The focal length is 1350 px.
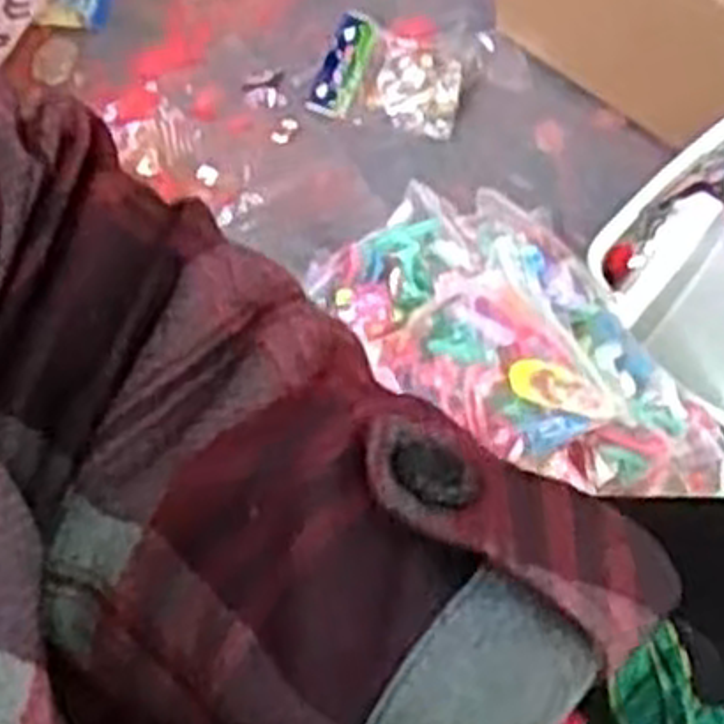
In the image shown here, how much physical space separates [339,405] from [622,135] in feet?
2.426

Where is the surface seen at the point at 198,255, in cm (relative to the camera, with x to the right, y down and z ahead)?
(-3.6, -2.4, 30.1)

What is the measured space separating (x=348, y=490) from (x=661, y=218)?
1.916 ft

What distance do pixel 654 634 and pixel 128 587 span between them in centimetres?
11.0

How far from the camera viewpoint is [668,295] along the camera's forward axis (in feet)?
2.592

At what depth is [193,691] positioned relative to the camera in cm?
28.1

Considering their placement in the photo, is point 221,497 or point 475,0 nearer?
point 221,497

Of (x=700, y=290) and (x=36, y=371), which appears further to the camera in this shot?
(x=700, y=290)

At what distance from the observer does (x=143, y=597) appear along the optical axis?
288 mm

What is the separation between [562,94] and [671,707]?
0.807 metres

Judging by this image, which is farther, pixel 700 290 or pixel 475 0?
pixel 475 0

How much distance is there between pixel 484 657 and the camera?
0.248 meters

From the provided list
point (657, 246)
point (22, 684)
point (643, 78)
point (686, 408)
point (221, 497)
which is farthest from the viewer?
point (643, 78)

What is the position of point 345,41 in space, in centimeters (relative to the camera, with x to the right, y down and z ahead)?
(-1.3, -24.1, 100.5)

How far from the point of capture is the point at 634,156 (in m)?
0.965

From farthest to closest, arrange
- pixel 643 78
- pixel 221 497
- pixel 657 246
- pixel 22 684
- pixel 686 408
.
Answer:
pixel 643 78 > pixel 657 246 > pixel 686 408 > pixel 221 497 > pixel 22 684

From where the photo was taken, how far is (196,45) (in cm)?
101.6

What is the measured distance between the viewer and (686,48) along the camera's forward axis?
0.916m

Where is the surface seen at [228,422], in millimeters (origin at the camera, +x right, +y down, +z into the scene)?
(-28, 13, 284)

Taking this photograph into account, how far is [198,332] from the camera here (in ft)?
0.969

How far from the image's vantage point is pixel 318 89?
100.0 centimetres

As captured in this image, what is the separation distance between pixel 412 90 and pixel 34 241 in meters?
0.722

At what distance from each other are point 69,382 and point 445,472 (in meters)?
0.084
